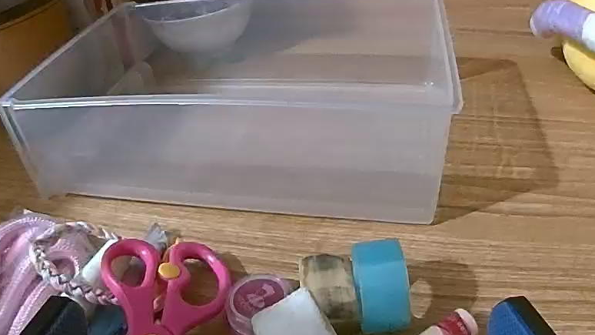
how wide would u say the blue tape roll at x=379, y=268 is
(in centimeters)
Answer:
Something like 2.0 cm.
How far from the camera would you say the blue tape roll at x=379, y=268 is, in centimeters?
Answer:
17.6 cm from the camera.
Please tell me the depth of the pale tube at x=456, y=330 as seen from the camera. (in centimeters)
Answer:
The depth is 17.1 cm.
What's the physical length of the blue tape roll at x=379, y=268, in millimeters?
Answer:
38 mm or so.
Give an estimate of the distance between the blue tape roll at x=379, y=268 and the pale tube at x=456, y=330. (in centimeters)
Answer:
Estimated: 4.1 cm.
